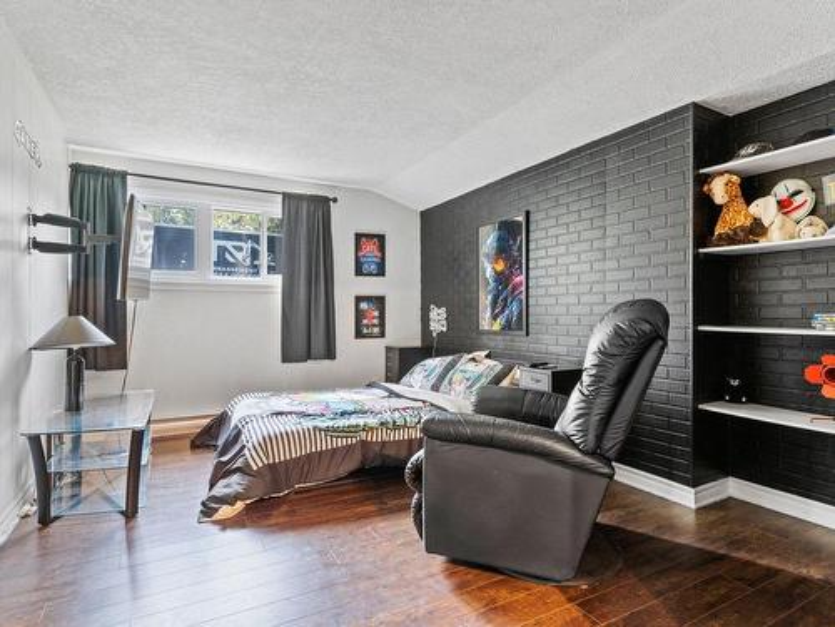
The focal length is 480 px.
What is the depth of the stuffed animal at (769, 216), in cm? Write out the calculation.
Edges: (765, 196), (783, 241)
Actual size ≈ 26.2 cm
Apparent size = √((783 − 765)² + (241 − 196)²) = 48 px
Distance from the camera = focal length × actual size ÷ apparent size = 480 × 26.2 ÷ 48 = 262.0 cm
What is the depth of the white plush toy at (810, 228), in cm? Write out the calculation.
Edges: (796, 227), (827, 227)
Actual size ≈ 15.9 cm
Apparent size = 827 − 796 = 31 px
Distance from the camera = focal length × actual size ÷ apparent size = 480 × 15.9 ÷ 31 = 246.2 cm
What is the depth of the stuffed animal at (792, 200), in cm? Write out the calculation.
Edges: (782, 179), (808, 215)
Actual size ≈ 23.9 cm
Apparent size = √((808 − 782)² + (215 − 179)²) = 44 px
Distance from the camera = focal length × actual size ÷ apparent size = 480 × 23.9 ÷ 44 = 260.7 cm
